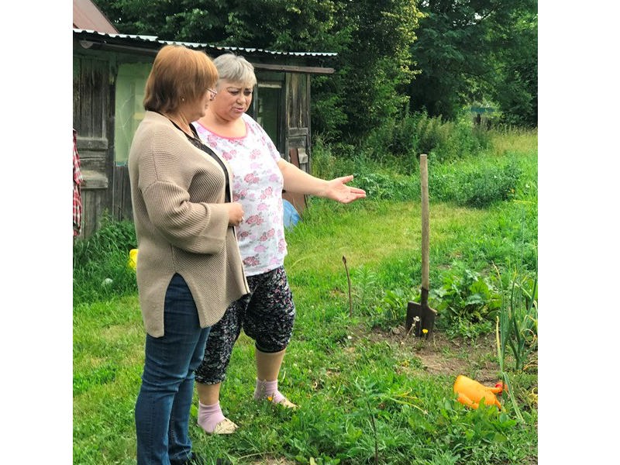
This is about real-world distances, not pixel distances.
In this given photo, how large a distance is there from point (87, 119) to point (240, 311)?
4558 mm

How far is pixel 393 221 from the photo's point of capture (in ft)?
26.4

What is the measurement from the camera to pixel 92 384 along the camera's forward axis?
3.62m

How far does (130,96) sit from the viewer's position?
719 cm

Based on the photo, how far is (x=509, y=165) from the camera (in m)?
9.64

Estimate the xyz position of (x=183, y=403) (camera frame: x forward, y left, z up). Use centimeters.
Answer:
(241, 46, -62)

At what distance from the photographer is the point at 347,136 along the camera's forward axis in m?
13.0

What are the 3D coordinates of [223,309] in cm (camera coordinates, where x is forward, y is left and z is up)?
(224, 29, -26)

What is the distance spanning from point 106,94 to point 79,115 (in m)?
0.41

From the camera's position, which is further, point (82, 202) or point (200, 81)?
point (82, 202)

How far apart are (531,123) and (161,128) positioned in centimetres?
1815

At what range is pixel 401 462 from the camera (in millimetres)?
2661

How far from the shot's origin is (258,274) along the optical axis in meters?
2.78

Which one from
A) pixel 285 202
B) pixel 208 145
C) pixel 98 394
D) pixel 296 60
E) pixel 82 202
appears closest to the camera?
pixel 208 145

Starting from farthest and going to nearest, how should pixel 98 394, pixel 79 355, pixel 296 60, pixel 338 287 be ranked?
pixel 296 60 → pixel 338 287 → pixel 79 355 → pixel 98 394

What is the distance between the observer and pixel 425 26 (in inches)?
579

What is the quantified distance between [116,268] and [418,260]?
2.61m

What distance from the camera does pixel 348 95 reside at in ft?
41.3

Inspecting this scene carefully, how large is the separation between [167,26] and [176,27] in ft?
1.02

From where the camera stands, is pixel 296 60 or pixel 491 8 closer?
pixel 296 60

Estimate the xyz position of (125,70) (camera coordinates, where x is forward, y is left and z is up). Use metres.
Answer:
(7.06, 1.96, 1.72)

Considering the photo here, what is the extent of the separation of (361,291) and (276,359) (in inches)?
80.4

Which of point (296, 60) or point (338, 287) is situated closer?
point (338, 287)
